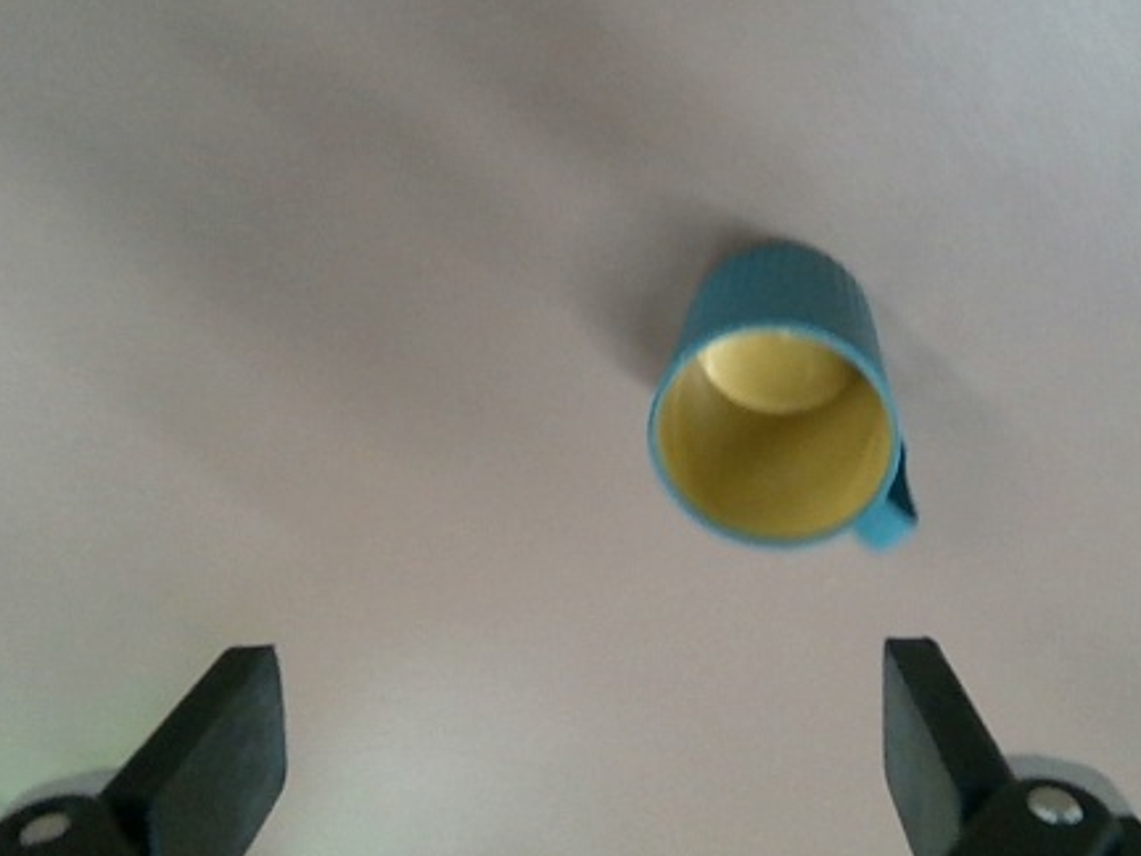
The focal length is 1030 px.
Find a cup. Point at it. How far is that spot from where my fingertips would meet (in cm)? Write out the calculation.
Where the fingertips would meet: pixel (583, 659), depth ≈ 16.4 cm
Cup: pixel (775, 434), depth ≈ 39.9 cm
Ahead = object depth - fingertip depth = 39.9 - 16.4 = 23.5 cm
Right of the fingertips ≈ 5.9 cm
Down from the fingertips ≈ -0.2 cm
Distance = sqrt(ahead^2 + right^2 + down^2) = sqrt(23.5^2 + 5.9^2 + (-0.2)^2) = 24.2 cm
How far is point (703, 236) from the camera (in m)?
0.40
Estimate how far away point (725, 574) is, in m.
0.45
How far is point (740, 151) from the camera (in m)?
0.39
